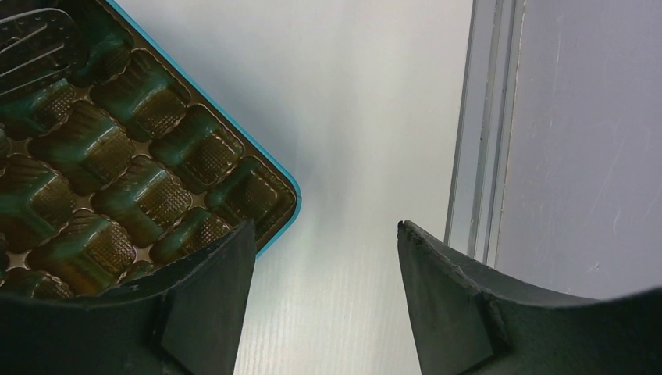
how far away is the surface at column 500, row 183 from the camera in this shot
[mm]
342 millimetres
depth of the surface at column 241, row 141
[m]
0.203 metres
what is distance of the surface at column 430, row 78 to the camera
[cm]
29.0 centimetres
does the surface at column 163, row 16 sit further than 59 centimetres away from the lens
nope
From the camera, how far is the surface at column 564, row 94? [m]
0.301 metres
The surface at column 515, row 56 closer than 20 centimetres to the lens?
nope
